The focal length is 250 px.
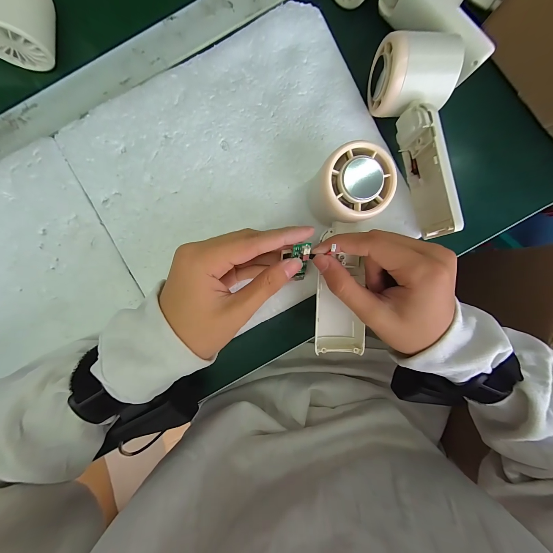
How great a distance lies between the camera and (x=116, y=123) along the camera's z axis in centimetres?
22.9

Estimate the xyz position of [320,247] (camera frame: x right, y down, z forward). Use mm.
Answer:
(35, -22, 194)

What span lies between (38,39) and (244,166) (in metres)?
0.201

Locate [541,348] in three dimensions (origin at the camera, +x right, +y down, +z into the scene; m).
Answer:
(0.237, 0.065, 0.222)

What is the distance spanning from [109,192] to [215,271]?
151 mm

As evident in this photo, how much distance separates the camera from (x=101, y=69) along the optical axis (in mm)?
233

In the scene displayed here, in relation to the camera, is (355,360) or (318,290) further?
(355,360)

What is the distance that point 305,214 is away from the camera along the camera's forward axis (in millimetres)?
232

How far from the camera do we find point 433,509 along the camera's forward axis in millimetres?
204

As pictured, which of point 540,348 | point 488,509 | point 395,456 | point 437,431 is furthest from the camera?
point 437,431

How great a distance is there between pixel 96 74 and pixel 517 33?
1.220ft

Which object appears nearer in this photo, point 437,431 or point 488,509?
point 488,509

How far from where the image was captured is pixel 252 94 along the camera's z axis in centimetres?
23.3

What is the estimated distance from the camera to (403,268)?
0.168 m

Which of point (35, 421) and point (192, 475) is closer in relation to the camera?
point (35, 421)

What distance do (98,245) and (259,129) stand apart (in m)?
0.187

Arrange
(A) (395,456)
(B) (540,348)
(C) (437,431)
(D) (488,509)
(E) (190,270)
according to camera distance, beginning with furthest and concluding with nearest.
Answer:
(C) (437,431) > (A) (395,456) > (B) (540,348) > (D) (488,509) > (E) (190,270)

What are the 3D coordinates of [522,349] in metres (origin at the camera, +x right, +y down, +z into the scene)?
(0.218, 0.065, 0.219)

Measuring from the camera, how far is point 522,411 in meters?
0.198

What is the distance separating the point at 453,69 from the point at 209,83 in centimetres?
20.5

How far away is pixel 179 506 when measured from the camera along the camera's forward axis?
7.19 inches

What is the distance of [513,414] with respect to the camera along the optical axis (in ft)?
0.674

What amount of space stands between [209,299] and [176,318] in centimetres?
2.5
